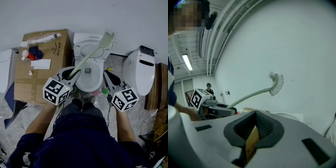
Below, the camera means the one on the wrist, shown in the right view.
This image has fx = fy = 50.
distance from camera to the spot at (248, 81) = 822 millimetres.
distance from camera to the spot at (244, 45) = 749 millimetres.
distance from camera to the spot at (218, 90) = 2633 millimetres.
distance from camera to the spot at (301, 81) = 337 millimetres.
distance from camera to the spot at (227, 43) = 1140 millimetres.
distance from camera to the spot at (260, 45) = 559 millimetres.
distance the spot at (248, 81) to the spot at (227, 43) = 1333 millimetres.
